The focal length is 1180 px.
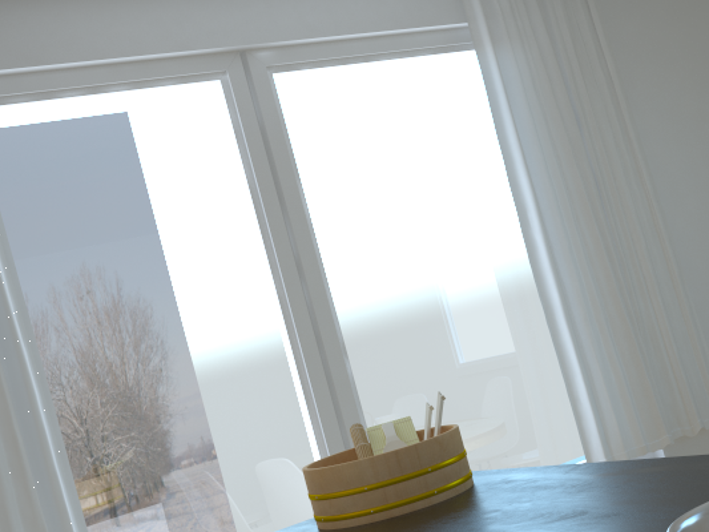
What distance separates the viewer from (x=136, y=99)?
13.4ft

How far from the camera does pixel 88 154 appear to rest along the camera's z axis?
13.1ft

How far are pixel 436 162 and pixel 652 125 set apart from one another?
1.10 metres

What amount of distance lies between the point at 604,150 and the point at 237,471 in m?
2.01

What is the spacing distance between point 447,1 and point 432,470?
102 inches

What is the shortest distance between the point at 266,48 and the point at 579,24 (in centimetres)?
143

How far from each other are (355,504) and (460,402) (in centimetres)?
195

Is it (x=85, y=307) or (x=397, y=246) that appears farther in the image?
(x=397, y=246)

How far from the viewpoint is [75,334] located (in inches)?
152

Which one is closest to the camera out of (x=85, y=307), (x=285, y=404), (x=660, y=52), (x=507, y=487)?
(x=507, y=487)

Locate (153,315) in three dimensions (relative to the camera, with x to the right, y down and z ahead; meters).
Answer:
(-0.67, 0.17, 3.98)

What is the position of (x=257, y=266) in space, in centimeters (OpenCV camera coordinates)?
(-34, 0, 419)

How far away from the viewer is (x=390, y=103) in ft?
15.0

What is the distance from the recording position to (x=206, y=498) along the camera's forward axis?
3948mm

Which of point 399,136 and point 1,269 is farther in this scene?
point 399,136

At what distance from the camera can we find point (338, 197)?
439 centimetres

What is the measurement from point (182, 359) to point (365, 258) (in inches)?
31.8

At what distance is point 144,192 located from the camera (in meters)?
4.04

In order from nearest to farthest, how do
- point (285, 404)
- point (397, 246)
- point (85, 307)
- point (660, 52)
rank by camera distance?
point (85, 307) → point (285, 404) → point (397, 246) → point (660, 52)

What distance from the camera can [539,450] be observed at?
4602mm

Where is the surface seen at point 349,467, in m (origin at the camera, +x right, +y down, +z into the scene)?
(-0.01, 0.44, 2.57)

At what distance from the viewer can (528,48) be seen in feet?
15.6

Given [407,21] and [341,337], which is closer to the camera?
[341,337]
